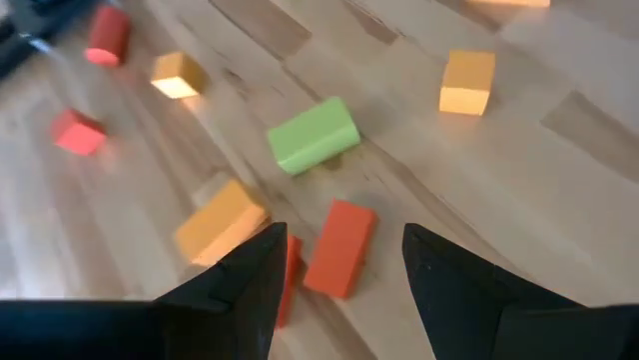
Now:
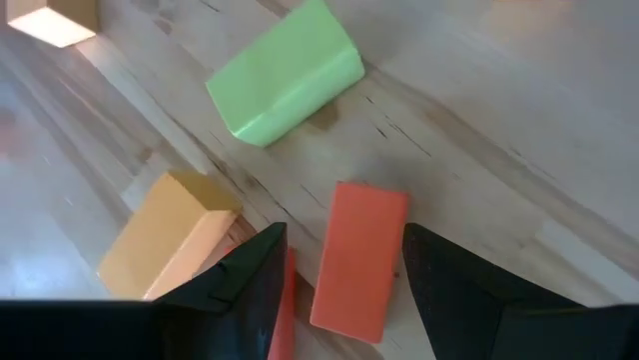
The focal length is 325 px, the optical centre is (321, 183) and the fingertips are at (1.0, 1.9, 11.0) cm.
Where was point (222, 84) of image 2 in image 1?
[277, 134]
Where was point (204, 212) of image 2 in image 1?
[244, 212]
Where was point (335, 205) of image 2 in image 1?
[330, 215]
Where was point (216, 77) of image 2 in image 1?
[275, 130]
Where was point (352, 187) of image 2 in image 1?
[342, 205]
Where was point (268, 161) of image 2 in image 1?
[292, 185]
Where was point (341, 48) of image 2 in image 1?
[347, 125]
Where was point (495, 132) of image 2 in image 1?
[434, 186]
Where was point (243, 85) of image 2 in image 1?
[289, 136]
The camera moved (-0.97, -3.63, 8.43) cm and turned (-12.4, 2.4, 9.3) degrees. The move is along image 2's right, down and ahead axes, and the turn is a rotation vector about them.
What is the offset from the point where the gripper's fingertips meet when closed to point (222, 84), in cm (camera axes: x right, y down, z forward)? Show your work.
Match in image 1: (277, 134)
Lens distortion: small
With the camera's turn undone = (277, 134) rotated by (12.4, -2.4, -9.3) degrees = (246, 68)
Disparity in x = 246 - 222 = 24 px
Pixels from centre = 246 - 321 = -75 px
Depth = (focal length * move right - pixels from centre * move ahead) / disparity = (325 * (-0.97) - (-75) * 8.43) / 24 = (-315.25 - (-632.25)) / 24 = 317 / 24 = 13.2 cm
Right of the camera = (x - centre x) * depth / focal length = (222 - 321) * 13.2 / 325 = -4.0 cm
Down from the camera = (y - centre y) * depth / focal length = (84 - 183) * 13.2 / 325 = -4.0 cm
Offset = (right, down, depth) - fingertips = (-4.0, -4.0, 13.2) - (1.0, 1.9, 11.0) = (-5.0, -5.9, 2.2) cm
Would closing now pinch that exact spot? no
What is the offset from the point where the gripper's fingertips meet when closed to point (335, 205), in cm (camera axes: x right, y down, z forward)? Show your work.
Match in image 1: (330, 215)
Lens distortion: small
With the camera's turn undone = (330, 215) rotated by (12.4, -2.4, -9.3) degrees = (316, 144)
Disparity in y = 144 - 205 = -61 px
Pixels from centre = 144 - 183 = -39 px
Depth = (focal length * move down - pixels from centre * move ahead) / disparity = (325 * (-3.63) - (-39) * 8.43) / (-61) = (-1179.75 - (-328.77)) / (-61) = -850.98 / (-61) = 14.0 cm
Right of the camera = (x - centre x) * depth / focal length = (335 - 321) * 14.0 / 325 = 0.6 cm
Down from the camera = (y - centre y) * depth / focal length = (205 - 183) * 14.0 / 325 = 0.9 cm
Offset = (right, down, depth) - fingertips = (0.6, 0.9, 14.0) - (1.0, 1.9, 11.0) = (-0.4, -1.0, 3.0) cm
Would closing now pinch that exact spot? no
